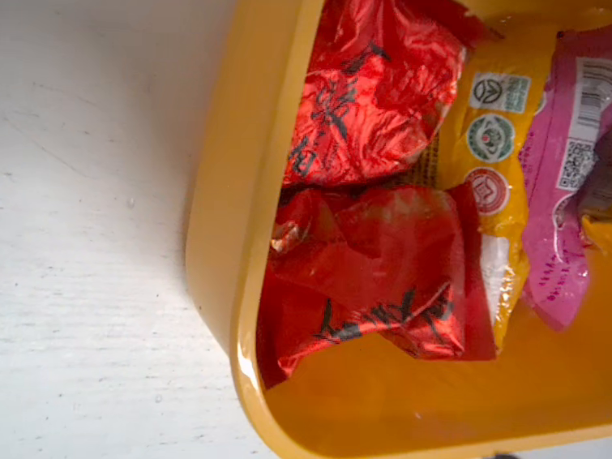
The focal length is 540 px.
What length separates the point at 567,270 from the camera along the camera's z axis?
23.1 centimetres

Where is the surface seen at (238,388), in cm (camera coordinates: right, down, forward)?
(-1.8, 3.7, 14.1)

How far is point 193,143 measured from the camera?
0.598 ft

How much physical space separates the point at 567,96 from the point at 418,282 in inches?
3.60

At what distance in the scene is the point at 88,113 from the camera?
15.9 cm

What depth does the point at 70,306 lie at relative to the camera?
0.172 meters

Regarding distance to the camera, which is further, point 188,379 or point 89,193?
point 188,379

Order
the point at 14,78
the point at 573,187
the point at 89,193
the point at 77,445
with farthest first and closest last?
1. the point at 573,187
2. the point at 77,445
3. the point at 89,193
4. the point at 14,78

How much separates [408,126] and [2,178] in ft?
0.417

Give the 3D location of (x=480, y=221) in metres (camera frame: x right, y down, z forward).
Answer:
(0.056, -0.004, 0.193)

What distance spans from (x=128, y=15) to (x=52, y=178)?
2.08 inches

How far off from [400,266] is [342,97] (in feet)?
0.173

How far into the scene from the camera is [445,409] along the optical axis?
21.7cm

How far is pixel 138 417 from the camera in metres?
0.198

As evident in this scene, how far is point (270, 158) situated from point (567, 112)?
0.442 feet

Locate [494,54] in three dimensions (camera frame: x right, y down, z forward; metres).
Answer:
(0.062, -0.056, 0.191)

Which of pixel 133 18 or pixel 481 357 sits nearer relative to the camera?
pixel 133 18

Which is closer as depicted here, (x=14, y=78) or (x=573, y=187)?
(x=14, y=78)

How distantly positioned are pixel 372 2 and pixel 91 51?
0.084 meters

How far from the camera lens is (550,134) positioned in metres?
0.213

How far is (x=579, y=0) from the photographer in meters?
0.216

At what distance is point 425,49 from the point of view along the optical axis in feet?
0.537

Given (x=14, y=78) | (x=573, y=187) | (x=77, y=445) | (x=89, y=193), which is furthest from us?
(x=573, y=187)
